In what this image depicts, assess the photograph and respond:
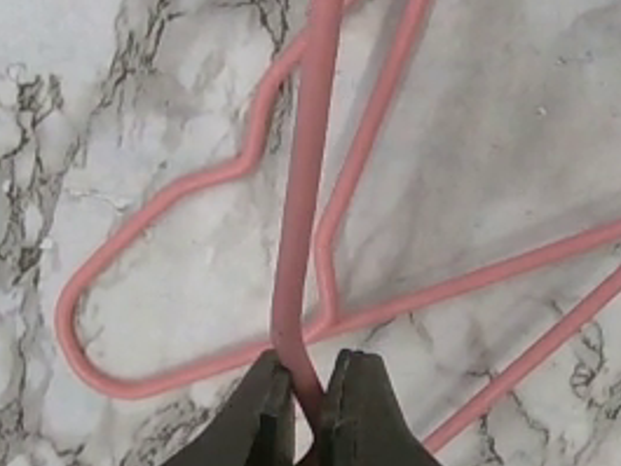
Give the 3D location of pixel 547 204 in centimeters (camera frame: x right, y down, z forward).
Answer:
(5.7, -0.7, 21.7)

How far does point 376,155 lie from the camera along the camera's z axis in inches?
8.69

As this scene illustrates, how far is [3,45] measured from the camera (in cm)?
22.8

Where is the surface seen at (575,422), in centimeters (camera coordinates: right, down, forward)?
(6.7, 4.8, 22.9)

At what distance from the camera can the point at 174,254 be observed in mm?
235

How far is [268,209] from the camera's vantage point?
0.748 feet

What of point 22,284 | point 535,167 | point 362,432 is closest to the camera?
point 362,432

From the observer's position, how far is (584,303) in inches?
8.69

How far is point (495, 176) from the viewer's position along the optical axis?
218mm

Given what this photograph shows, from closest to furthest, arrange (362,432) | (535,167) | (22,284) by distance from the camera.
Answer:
(362,432) < (535,167) < (22,284)

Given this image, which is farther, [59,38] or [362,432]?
[59,38]

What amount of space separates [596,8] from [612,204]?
0.046 meters

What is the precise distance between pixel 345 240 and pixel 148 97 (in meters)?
0.059

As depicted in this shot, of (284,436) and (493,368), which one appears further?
(493,368)

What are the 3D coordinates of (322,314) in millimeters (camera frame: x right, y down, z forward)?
(3, 21, 231)

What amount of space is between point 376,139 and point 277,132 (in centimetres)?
2.4

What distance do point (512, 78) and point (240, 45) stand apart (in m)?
0.064

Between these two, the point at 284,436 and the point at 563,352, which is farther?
the point at 563,352

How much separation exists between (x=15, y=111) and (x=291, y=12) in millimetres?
74

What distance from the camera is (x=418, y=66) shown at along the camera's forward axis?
0.703 feet

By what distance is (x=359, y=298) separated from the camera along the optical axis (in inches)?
9.06

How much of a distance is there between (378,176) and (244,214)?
0.113 feet

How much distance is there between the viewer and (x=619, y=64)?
20.7 centimetres
